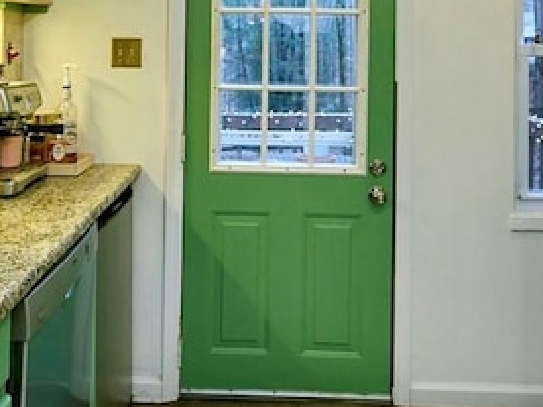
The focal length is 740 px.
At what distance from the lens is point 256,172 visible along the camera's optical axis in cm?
295

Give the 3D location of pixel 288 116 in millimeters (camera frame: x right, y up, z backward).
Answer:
(65, 345, -2933)

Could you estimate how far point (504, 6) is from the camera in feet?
9.33

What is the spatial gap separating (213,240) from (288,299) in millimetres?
378

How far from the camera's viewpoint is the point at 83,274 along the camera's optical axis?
2.01 meters

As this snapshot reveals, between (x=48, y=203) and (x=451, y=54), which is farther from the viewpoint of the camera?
(x=451, y=54)

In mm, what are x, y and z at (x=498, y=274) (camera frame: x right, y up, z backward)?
(888, -271, -2993)

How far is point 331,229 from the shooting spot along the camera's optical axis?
2977 mm

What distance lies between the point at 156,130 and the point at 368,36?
914mm

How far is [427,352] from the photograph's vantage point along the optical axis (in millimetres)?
3024

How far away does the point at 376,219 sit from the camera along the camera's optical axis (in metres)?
2.97

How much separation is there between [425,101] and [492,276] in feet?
2.42

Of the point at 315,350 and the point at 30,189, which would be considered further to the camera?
the point at 315,350

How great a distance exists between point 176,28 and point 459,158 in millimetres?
1219

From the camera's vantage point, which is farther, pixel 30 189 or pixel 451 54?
pixel 451 54

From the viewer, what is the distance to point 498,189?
2949 mm

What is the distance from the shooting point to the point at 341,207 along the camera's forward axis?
296 centimetres

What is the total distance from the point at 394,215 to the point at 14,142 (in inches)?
57.3

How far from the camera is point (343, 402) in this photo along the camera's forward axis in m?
3.04

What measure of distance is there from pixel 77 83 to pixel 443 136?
4.79 feet

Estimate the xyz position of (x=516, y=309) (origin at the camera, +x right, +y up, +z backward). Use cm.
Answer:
(96, -41, -301)
